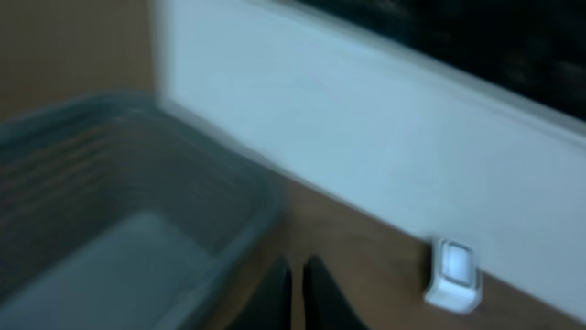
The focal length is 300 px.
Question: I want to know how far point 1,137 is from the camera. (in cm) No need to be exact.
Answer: ~35 cm

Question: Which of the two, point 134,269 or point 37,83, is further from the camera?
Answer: point 37,83

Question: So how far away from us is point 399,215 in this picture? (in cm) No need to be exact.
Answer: ~71 cm

